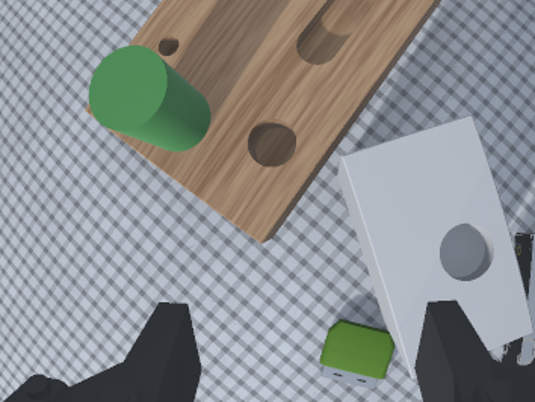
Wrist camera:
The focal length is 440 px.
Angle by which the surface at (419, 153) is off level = 0 deg
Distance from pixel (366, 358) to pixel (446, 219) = 10.1 centimetres
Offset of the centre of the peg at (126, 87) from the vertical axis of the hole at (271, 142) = 4.2 centimetres
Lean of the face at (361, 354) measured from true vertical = 90 deg
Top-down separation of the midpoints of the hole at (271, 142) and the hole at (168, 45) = 6.7 centimetres
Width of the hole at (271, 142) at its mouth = 2.0 centimetres
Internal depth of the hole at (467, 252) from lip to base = 0.8 centimetres
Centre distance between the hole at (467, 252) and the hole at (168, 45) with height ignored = 14.4 centimetres
